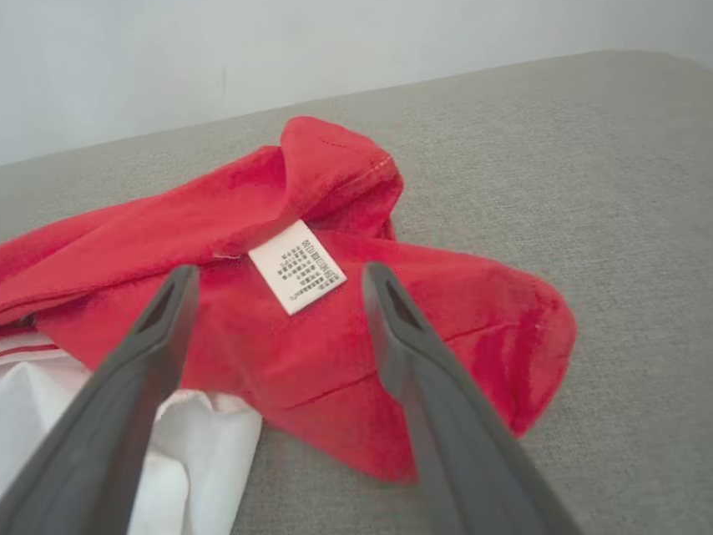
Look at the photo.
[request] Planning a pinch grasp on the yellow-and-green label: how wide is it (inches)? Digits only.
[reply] can't see any yellow-and-green label
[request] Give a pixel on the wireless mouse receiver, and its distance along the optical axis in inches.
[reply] not in frame
[request] Locate the label with one point.
[reply] (296, 266)
